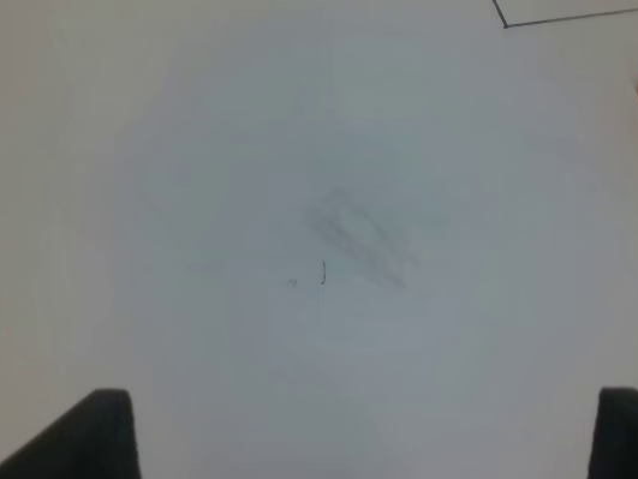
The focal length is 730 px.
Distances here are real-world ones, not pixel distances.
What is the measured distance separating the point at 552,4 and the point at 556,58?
5.8 centimetres

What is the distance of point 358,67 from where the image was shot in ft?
1.638

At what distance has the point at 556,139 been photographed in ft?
1.507

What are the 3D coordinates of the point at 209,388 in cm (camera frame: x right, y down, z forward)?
(-5.5, 7.5, 37.3)

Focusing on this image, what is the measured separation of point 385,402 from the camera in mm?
366

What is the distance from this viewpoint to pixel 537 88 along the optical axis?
0.485 m

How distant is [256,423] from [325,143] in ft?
0.605

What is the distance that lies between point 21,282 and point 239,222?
122 mm

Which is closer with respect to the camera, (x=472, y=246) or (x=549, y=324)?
(x=549, y=324)

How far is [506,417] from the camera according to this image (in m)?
0.360

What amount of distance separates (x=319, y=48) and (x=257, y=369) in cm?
24.2

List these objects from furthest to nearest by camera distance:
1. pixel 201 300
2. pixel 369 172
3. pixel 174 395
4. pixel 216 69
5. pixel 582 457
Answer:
pixel 216 69 > pixel 369 172 > pixel 201 300 > pixel 174 395 > pixel 582 457

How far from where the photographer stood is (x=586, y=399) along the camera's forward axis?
0.364 meters

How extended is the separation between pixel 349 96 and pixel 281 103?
0.147 feet

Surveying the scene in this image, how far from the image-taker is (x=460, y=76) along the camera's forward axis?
1.616 ft

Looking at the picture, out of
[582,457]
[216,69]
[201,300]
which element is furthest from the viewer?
[216,69]

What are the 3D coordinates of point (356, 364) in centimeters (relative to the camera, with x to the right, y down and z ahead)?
(1.9, 6.5, 37.8)

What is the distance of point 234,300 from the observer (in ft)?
1.315

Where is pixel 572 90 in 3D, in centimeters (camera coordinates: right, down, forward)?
(17.0, -10.0, 48.3)

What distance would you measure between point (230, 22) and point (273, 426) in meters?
0.301

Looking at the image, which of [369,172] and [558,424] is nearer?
[558,424]

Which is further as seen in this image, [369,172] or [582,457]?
[369,172]

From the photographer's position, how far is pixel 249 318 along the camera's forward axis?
0.394 metres
